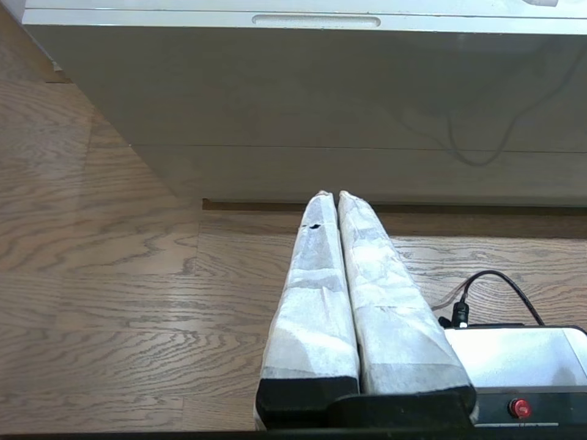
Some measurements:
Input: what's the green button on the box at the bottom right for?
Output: the button is red, not green; its purpose isn't shown
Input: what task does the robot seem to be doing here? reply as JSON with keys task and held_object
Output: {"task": "unclear, gripper is in front of a glossy grey panel", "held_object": null}
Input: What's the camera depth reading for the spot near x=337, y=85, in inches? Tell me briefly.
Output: Somewhere near 18.5 inches.
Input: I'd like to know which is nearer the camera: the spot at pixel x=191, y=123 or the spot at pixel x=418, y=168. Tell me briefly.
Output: Looks like the spot at pixel x=191, y=123.
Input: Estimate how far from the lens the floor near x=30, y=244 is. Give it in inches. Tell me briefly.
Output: Approximately 37.8 inches.
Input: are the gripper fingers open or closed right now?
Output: closed, or very nearly
